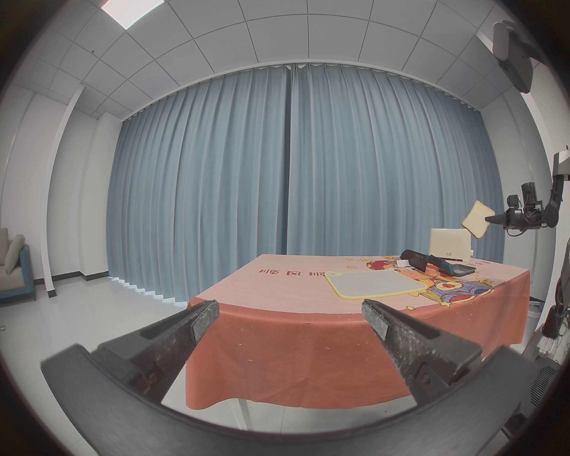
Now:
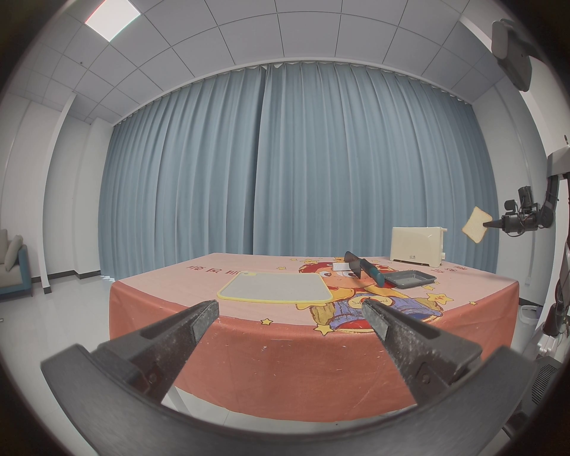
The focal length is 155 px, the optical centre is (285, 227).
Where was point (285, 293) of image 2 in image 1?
[390, 287]
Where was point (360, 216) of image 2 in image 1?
[387, 217]
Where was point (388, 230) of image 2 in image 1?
[411, 231]
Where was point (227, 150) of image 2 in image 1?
[256, 148]
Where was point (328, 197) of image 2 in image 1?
[359, 199]
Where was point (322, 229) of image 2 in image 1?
[354, 229]
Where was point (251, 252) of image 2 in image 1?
[284, 253]
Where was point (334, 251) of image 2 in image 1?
[364, 251]
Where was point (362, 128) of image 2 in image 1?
[387, 133]
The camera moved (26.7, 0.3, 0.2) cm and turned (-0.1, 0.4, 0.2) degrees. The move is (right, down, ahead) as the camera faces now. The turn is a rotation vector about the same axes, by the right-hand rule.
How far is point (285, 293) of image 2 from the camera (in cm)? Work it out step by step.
In image 1: (390, 287)
Lens distortion: too large to triangulate
Estimated depth ≈ 33.1 cm
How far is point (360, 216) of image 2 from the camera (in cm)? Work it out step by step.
In image 1: (387, 217)
Lens distortion: too large to triangulate
Estimated depth ≈ 121.3 cm
